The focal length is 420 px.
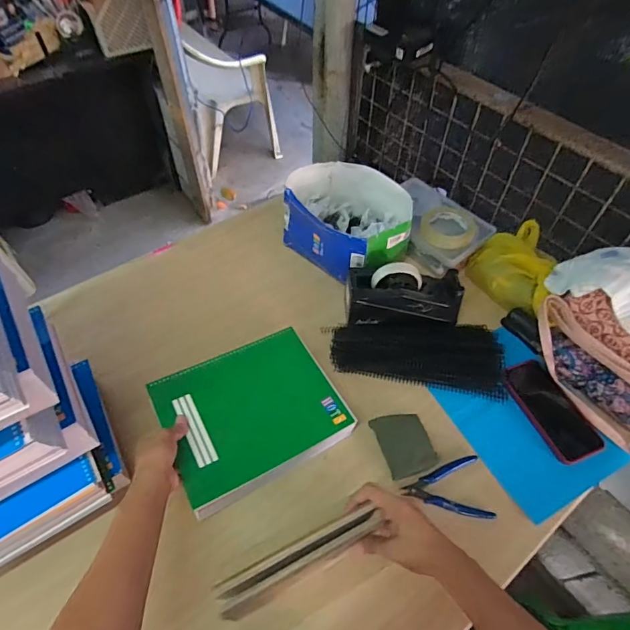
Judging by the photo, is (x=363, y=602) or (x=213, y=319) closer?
(x=363, y=602)

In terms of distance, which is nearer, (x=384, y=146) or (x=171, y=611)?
(x=171, y=611)

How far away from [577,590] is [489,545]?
96.6 centimetres

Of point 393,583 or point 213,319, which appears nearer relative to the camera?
point 393,583

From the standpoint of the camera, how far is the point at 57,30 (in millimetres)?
1874

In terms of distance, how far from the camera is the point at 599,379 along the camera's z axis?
0.684m

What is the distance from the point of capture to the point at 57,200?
8.146ft

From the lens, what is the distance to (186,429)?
1.964 ft

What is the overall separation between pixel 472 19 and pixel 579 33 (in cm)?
18.8

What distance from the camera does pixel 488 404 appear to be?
69.5cm

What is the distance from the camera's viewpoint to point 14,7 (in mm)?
1942

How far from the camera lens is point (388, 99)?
0.954 m

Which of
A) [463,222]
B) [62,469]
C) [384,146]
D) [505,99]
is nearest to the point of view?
[62,469]

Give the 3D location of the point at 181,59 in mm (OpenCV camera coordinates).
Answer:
(-616, -1178, 1940)

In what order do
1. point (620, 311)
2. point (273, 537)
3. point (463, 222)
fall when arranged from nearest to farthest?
point (273, 537)
point (620, 311)
point (463, 222)

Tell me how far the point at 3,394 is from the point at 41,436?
111mm

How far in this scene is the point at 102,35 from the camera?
1909mm

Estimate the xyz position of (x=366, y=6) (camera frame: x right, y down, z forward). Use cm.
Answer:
(13.4, -81.1, 110.3)

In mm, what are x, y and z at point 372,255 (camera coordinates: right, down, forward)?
(106, -110, 772)

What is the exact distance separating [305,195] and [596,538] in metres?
1.065

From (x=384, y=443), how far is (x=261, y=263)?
0.450 m

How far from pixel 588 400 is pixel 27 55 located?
7.961 ft

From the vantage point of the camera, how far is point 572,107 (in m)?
0.728
